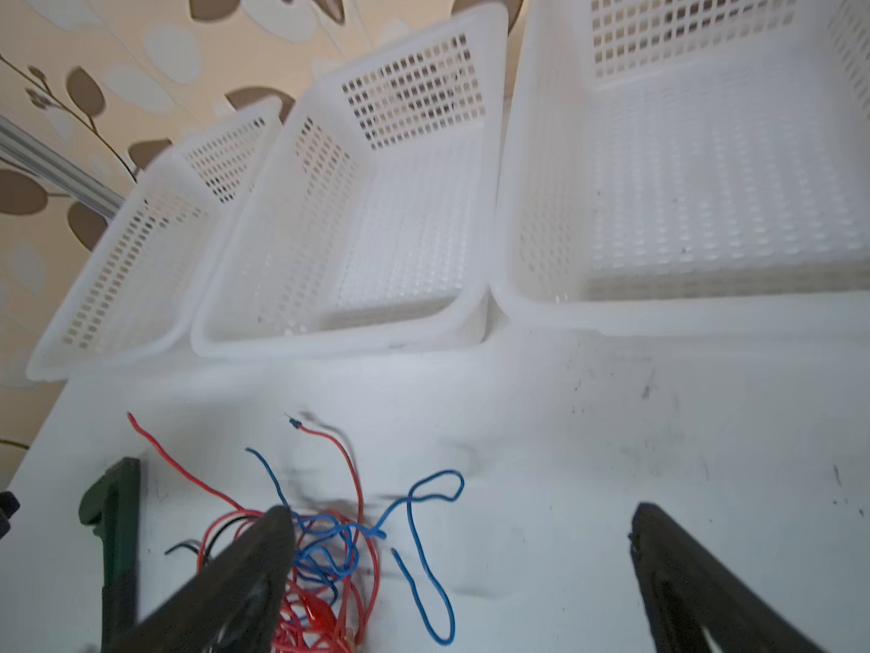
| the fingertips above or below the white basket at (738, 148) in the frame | below |
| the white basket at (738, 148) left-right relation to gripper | right |
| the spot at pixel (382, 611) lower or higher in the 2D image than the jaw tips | lower |
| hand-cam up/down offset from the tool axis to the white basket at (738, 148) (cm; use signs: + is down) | -7 |
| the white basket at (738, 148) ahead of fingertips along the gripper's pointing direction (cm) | 26 |
